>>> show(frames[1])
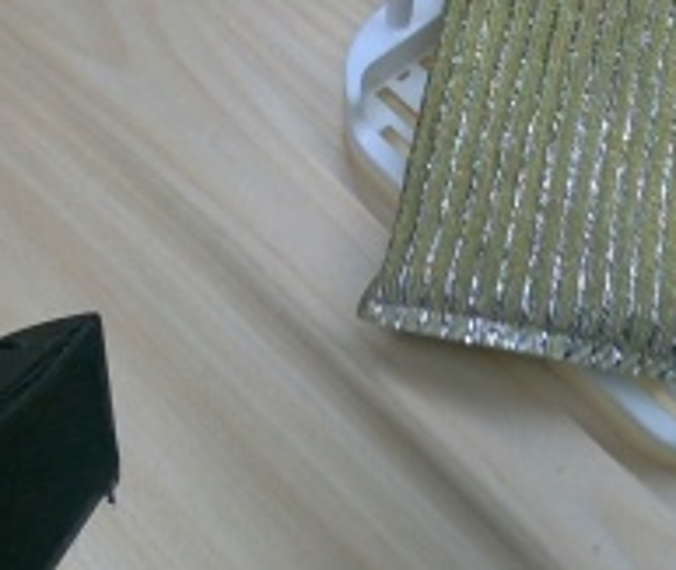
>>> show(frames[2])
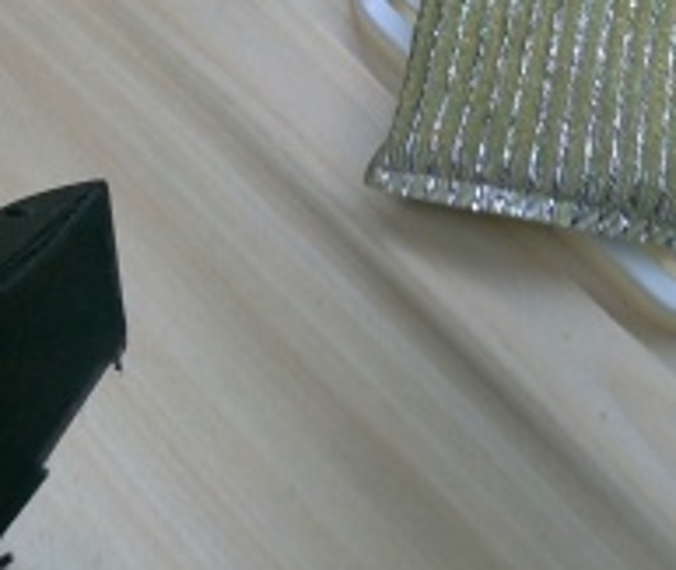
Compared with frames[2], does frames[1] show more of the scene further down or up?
up

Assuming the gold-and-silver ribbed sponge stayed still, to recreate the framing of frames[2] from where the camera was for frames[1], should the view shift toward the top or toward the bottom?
toward the bottom

